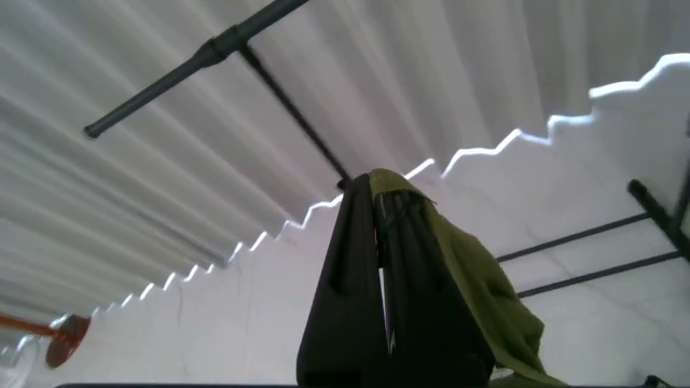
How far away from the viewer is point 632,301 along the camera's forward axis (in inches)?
40.07

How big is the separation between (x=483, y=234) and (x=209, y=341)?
1418mm

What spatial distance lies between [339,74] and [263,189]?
67.5 centimetres

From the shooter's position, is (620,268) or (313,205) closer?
(620,268)

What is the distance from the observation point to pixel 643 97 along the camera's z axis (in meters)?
1.35

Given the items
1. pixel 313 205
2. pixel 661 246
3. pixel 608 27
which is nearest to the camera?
pixel 661 246

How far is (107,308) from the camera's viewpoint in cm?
237.1

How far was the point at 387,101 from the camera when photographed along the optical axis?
138.1 centimetres

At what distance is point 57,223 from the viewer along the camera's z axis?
167.7 centimetres

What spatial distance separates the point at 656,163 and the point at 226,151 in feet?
5.25

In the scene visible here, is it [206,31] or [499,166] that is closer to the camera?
[206,31]

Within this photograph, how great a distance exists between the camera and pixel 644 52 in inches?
50.38

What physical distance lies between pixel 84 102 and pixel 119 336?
63.56 inches

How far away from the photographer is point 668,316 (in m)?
0.96

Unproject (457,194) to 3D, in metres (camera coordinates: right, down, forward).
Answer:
(0.502, -0.008, 1.528)

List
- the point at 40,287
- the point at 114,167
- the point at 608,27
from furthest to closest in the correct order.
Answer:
the point at 40,287 → the point at 114,167 → the point at 608,27

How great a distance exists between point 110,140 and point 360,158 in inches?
40.09

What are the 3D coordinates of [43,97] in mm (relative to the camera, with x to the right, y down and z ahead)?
(-1025, -340, 1178)

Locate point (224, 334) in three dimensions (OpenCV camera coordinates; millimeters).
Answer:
(-592, 692, 1738)

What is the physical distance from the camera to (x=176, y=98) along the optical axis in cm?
125.7

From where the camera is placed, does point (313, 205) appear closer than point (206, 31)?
No

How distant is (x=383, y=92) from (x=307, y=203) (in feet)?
2.30

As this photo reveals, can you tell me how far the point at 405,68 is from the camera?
50.19 inches
